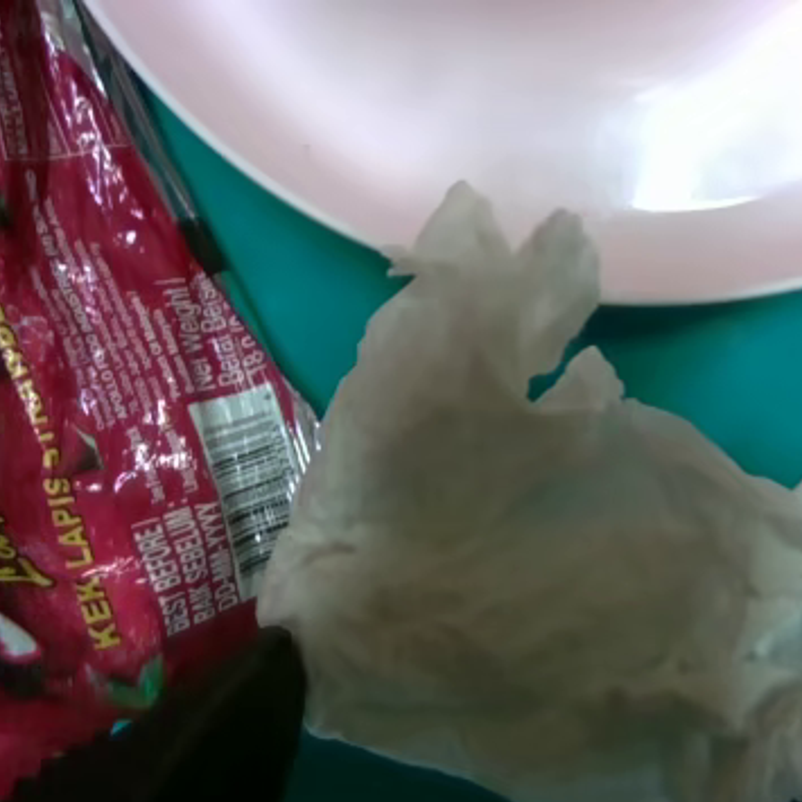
On the wrist cam picture, the pale pink plate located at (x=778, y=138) is away from where the fingers aim, vertically, by 6.0cm up.
The left-right offset of the pale pink plate with respect to the end effector is 4.1cm right.
Looking down the gripper's axis, the fingertips are behind the pale pink plate by 4.8cm.
